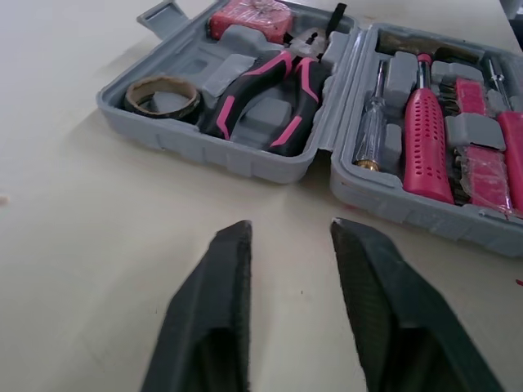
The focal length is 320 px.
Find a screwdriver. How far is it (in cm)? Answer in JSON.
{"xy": [426, 179], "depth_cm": 14.9}
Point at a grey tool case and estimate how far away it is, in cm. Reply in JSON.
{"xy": [188, 55], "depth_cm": 21.7}
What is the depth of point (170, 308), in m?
0.064
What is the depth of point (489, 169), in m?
0.161
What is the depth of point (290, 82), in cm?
21.2
